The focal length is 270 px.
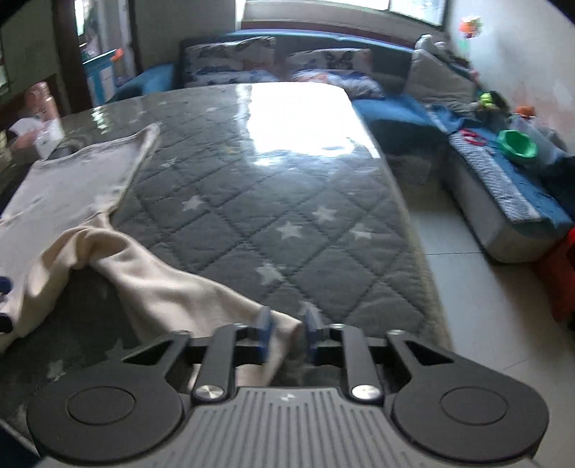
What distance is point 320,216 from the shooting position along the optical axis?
252 millimetres

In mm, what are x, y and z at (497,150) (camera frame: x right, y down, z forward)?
(1256, -585, 1148)

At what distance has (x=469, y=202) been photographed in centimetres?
119.4

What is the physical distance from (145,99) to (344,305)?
0.625 metres

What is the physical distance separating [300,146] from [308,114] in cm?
11.6

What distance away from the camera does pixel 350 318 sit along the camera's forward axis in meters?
0.188

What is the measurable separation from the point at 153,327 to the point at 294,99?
1.523 ft

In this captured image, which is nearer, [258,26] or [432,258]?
[432,258]

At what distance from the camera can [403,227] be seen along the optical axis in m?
0.250

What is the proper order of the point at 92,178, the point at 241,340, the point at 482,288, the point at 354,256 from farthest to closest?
the point at 482,288, the point at 92,178, the point at 354,256, the point at 241,340

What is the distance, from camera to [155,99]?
48.5cm

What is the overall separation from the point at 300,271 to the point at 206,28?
6.774 ft

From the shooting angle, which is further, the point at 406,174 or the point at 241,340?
the point at 406,174

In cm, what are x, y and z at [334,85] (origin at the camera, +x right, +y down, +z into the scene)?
(28.9, -99.6, 139.9)

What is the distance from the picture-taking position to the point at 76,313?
172 millimetres

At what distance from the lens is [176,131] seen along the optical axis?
367 mm

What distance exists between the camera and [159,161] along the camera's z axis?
31.0cm

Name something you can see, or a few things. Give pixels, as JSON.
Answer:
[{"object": "pink bottle", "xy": [41, 99]}, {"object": "tissue box", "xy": [40, 139]}]
